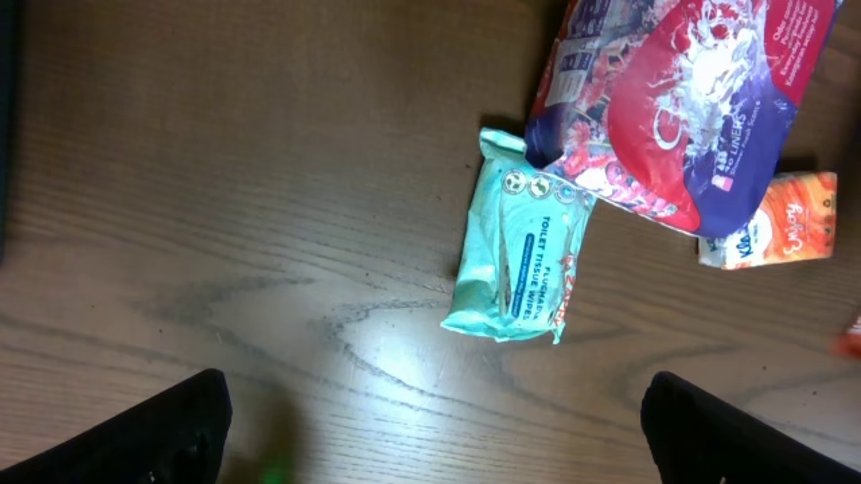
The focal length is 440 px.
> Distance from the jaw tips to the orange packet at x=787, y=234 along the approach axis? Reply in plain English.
About 166 mm.
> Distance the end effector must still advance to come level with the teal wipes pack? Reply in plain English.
The teal wipes pack is 159 mm ahead.
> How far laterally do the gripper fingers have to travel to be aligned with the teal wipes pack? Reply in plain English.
I'd say 55 mm right.
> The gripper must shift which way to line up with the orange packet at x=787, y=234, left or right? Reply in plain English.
Right, no doubt.
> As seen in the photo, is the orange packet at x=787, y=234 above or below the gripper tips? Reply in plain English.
In the photo, the orange packet at x=787, y=234 is above the gripper tips.
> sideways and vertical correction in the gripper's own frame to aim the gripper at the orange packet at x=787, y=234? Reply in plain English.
Shift 213 mm right and 38 mm down.
